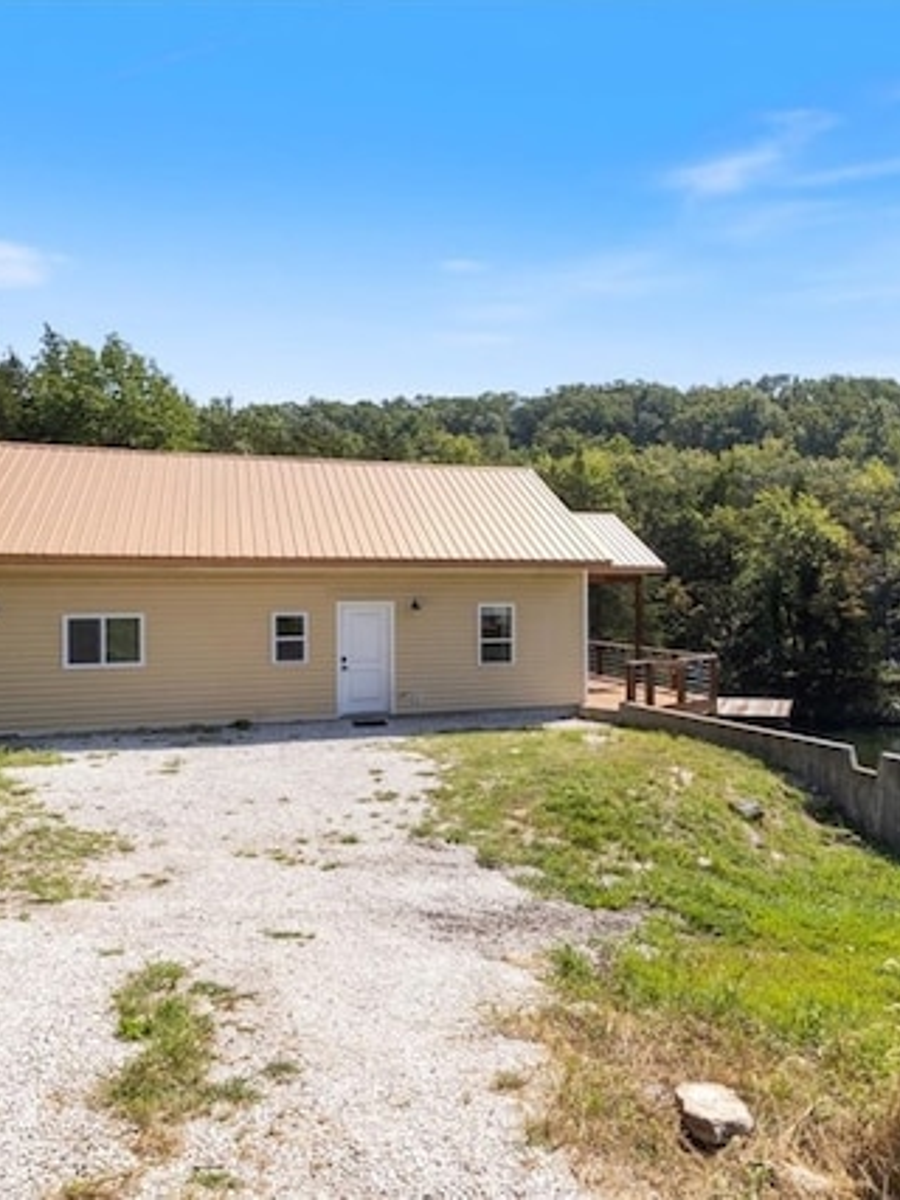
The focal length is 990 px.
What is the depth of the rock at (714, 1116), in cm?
385.5
